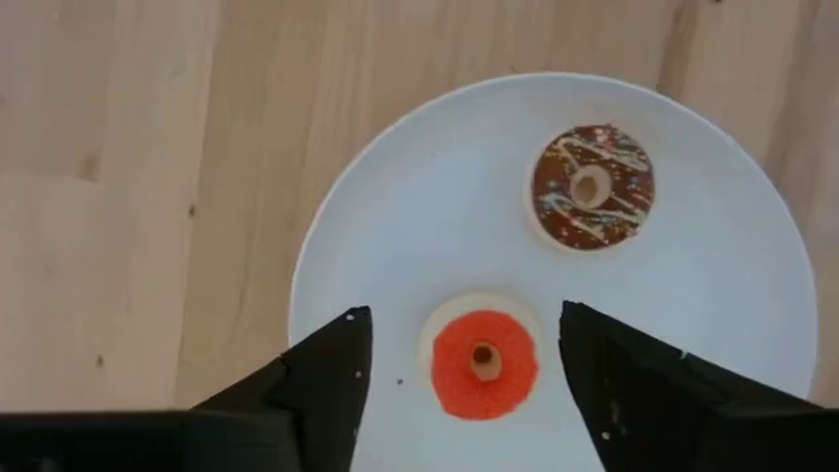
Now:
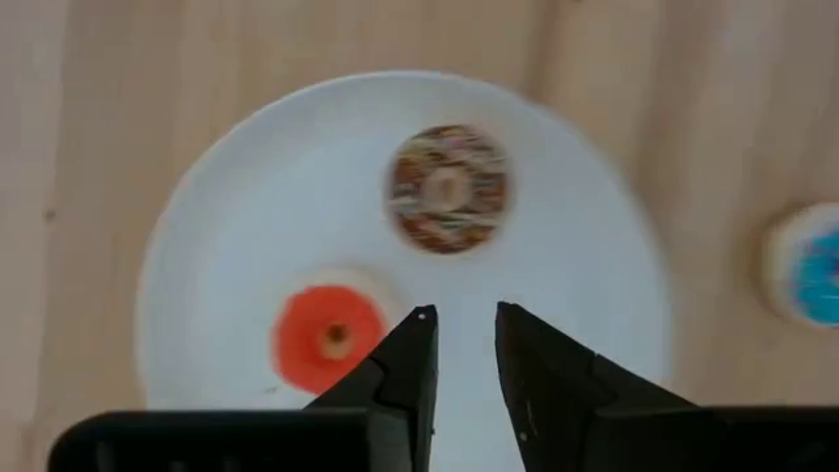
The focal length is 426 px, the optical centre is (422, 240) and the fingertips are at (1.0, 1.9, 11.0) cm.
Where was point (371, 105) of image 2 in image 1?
[521, 106]
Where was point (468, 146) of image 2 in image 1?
[614, 145]
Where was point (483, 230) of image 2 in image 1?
[631, 225]
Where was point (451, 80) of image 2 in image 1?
[603, 82]
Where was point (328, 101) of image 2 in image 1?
[475, 103]
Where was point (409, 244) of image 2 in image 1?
[549, 242]
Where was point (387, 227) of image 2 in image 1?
[529, 227]
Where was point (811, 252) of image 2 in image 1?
out of view
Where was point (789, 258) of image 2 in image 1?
out of view
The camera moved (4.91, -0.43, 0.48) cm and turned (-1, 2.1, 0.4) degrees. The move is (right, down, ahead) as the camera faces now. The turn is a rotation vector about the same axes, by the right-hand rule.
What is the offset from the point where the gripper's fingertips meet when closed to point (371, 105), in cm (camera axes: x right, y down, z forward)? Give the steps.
Same point in image 1: (521, 106)
Lens distortion: small
Without the rotation = (521, 106) rotated by (1, -2.1, -0.4) degrees = (504, 98)
Disparity in x = 504 − 371 = 133 px
Pixels from centre = 504 − 422 = 82 px
Depth = (focal length × move right − pixels from centre × move ahead) ÷ disparity = (426 × 4.91 − 82 × 0.48) ÷ 133 = (2091.66 − 39.36) ÷ 133 = 2052.3 ÷ 133 = 15.4 cm
Right of the camera = (x − centre x) × depth ÷ focal length = (371 − 422) × 15.4 ÷ 426 = -1.8 cm
Down from the camera = (y − centre y) × depth ÷ focal length = (105 − 240) × 15.4 ÷ 426 = -4.9 cm
Offset = (right, down, depth) − fingertips = (-1.8, -4.9, 15.4) − (1.0, 1.9, 11.0) = (-2.8, -6.8, 4.4) cm
Between the fingers? no
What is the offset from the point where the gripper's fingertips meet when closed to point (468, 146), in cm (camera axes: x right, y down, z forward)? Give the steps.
Same point in image 1: (614, 145)
Lens distortion: small
Without the rotation = (614, 145) rotated by (1, -2.1, -0.4) degrees = (596, 137)
Disparity in x = 596 − 468 = 128 px
Pixels from centre = 596 − 422 = 174 px
Depth = (focal length × move right − pixels from centre × move ahead) ÷ disparity = (426 × 4.91 − 174 × 0.48) ÷ 128 = (2091.66 − 83.52) ÷ 128 = 2008.14 ÷ 128 = 15.7 cm
Right of the camera = (x − centre x) × depth ÷ focal length = (468 − 422) × 15.7 ÷ 426 = 1.7 cm
Down from the camera = (y − centre y) × depth ÷ focal length = (146 − 240) × 15.7 ÷ 426 = -3.5 cm
Offset = (right, down, depth) − fingertips = (1.7, -3.5, 15.7) − (1.0, 1.9, 11.0) = (0.7, -5.4, 4.7) cm
Between the fingers? no
